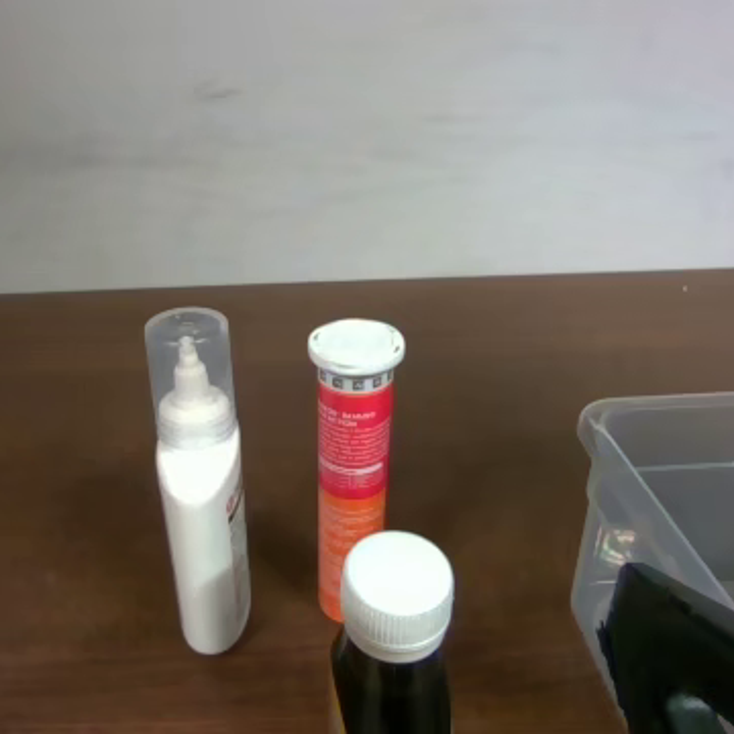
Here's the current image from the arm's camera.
To get to the white bottle at (198,449), must the dark bottle at (398,580) move right or left in the picture? -> left
Is 3 inches forward too short, in the sense that the gripper's fingertips would stop short of the white bottle at (198,449)? Answer yes or no. -> yes
